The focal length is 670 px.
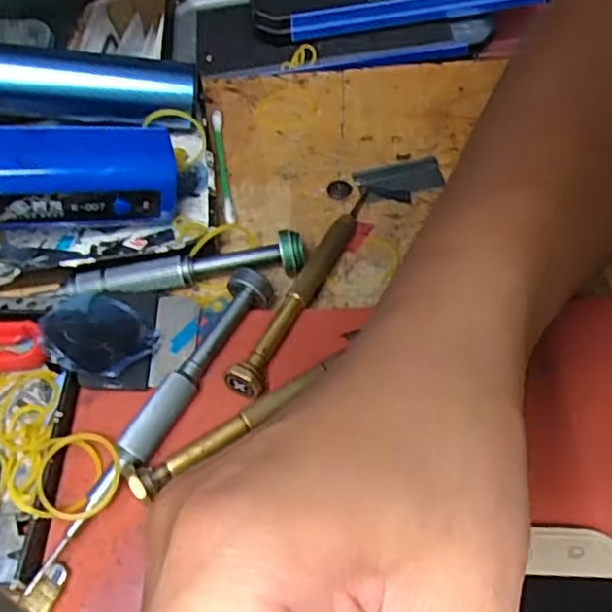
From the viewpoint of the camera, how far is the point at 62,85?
0.911 ft

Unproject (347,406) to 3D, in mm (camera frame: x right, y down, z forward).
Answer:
(10, 23, 155)

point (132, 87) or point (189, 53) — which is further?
point (189, 53)

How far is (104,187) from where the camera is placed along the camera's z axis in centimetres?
25.5

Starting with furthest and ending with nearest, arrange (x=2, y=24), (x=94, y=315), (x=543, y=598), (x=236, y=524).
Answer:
(x=2, y=24) → (x=94, y=315) → (x=543, y=598) → (x=236, y=524)

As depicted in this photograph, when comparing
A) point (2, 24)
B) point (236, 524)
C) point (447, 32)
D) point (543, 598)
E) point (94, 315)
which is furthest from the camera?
point (2, 24)

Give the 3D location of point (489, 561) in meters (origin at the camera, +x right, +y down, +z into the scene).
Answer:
(0.039, 0.054, 0.142)

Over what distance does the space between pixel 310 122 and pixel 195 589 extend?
238 mm

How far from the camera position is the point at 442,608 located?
0.455ft

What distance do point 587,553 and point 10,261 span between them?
0.237 m

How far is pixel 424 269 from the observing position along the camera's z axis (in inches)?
7.56

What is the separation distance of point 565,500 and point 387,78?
21.6 cm

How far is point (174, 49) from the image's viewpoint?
1.267 feet

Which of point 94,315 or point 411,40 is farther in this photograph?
point 411,40

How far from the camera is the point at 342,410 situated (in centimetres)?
15.4

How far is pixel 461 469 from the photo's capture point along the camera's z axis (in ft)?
0.479

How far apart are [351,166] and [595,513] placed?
172 millimetres

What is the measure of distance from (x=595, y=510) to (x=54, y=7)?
1.716 feet

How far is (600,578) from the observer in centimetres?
19.4

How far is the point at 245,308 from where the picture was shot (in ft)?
0.828

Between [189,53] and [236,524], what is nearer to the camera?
[236,524]

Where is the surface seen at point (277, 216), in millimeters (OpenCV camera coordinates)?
(-12, -39, 289)

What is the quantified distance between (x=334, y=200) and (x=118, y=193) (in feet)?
0.304
